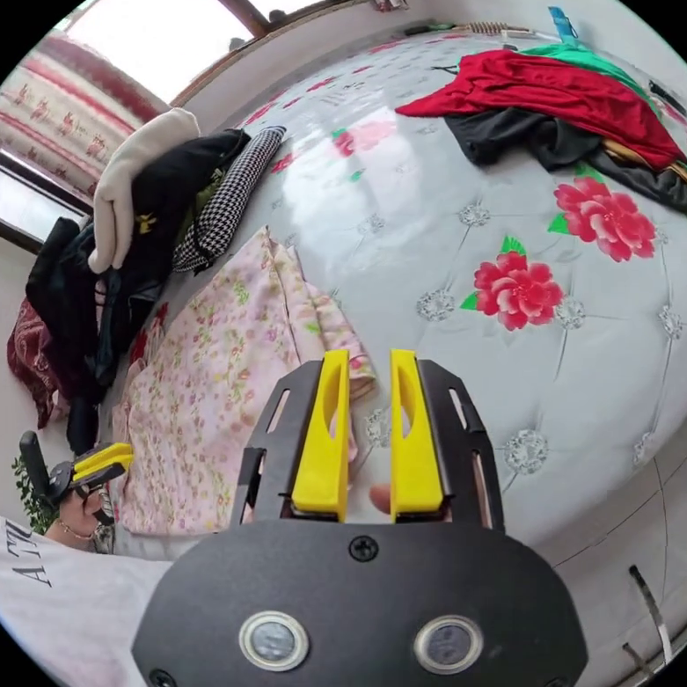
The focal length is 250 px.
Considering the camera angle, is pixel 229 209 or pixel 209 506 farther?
pixel 229 209

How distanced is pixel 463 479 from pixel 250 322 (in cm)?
32.2

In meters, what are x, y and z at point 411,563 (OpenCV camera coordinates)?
(0.014, 0.046, 0.037)

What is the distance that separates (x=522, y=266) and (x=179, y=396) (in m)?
0.508

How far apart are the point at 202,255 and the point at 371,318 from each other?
0.395 meters

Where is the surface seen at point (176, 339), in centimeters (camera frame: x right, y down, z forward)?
(-32.5, -1.1, 41.8)

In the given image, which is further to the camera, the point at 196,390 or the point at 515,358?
the point at 196,390

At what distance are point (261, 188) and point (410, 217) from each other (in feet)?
1.306

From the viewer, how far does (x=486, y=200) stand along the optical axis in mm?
230

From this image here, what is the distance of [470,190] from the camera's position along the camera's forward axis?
9.62 inches

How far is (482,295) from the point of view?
0.204m

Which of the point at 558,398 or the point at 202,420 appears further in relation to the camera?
the point at 202,420

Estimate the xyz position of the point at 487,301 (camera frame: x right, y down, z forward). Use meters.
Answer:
(0.131, -0.040, 0.200)

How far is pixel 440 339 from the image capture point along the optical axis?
210 mm

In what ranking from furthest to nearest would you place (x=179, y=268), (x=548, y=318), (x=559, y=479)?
1. (x=179, y=268)
2. (x=548, y=318)
3. (x=559, y=479)

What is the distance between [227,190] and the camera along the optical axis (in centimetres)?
42.0

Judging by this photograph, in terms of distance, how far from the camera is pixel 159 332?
0.513 metres

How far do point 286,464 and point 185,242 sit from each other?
548 millimetres

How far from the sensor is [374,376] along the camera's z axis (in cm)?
22.7

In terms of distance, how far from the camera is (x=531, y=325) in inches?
6.86

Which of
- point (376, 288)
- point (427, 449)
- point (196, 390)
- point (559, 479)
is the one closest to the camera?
point (427, 449)

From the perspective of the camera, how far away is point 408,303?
0.235m

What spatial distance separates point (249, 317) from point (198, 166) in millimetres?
357
